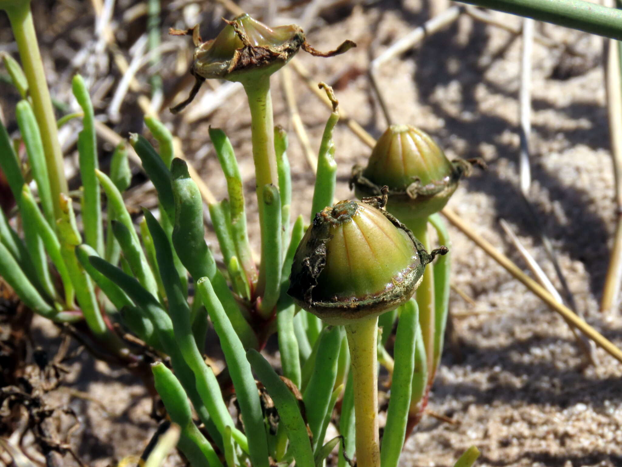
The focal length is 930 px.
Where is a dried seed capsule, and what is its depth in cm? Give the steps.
Location: (247, 52)
Opposite edges: (193, 61), (351, 41)
Size in the image = sqrt((351 - 193)**2 + (61 - 41)**2) = 159 px
True size ~ 2.5 cm
Distance from the camera = focal length * true size / size in the image = 930 * 2.5 / 159 = 14.6 cm
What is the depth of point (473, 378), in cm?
21.4
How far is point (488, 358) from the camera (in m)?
0.218
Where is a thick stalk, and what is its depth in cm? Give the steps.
Location: (261, 152)
Opposite edges: (261, 77), (261, 294)
Size in the image = 294 - 77 = 217 px
True size ~ 3.6 cm
Distance from the camera = focal length * true size / size in the image = 930 * 3.6 / 217 = 15.4 cm
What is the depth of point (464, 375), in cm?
21.7
